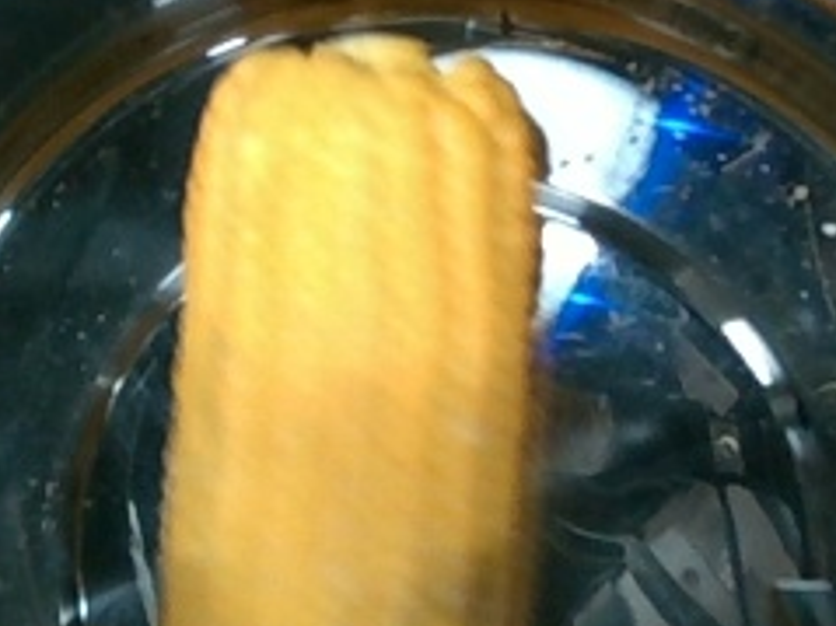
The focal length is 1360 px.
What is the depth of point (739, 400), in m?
0.210
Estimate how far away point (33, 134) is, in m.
0.186
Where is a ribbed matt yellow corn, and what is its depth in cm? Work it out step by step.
Location: (348, 466)
Edges: (165, 491), (535, 506)
Span in the image = sqrt((535 - 165)**2 + (506 - 491)**2) = 370 px
Physical span ~ 4.6 cm
Depth = focal length * physical span / span in the image = 1360 * 4.6 / 370 = 16.9 cm
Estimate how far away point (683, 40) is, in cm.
18.7
